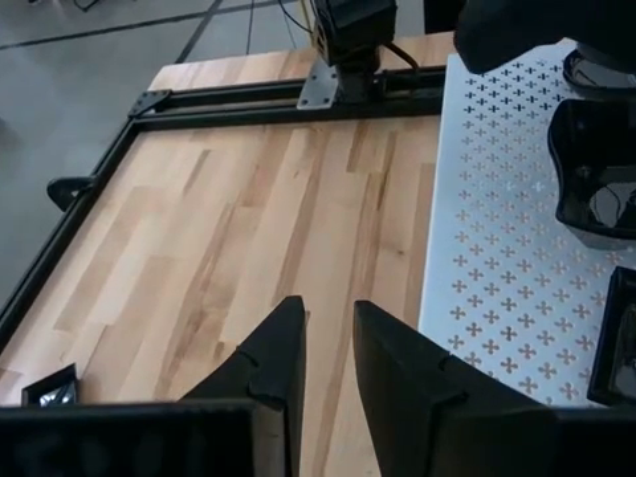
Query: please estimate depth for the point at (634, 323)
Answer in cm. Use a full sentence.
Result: The camera sees the point at (634, 323) at a depth of 19.2cm.
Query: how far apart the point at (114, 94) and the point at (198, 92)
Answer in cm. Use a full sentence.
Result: In the real scene, the point at (114, 94) and the point at (198, 92) are separated by 222.3cm, point to point.
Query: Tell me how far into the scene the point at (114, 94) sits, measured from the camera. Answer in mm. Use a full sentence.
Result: The point at (114, 94) sits 2535mm from the camera.
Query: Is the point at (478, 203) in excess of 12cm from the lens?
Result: yes
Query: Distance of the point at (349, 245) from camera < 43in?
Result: yes
